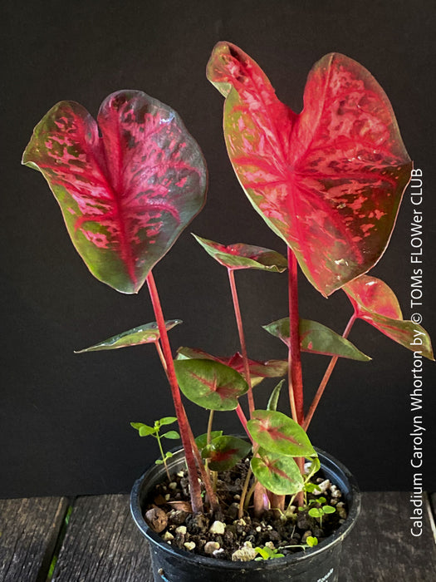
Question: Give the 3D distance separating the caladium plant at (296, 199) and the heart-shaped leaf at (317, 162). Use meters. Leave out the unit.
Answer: 0.025

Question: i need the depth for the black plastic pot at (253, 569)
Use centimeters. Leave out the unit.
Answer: 54.1

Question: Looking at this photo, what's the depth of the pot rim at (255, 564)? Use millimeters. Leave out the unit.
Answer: 541

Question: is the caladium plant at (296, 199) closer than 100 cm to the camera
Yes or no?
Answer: yes

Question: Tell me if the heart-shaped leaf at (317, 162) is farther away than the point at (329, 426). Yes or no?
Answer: no

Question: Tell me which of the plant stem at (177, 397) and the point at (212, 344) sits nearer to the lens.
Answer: plant stem at (177, 397)

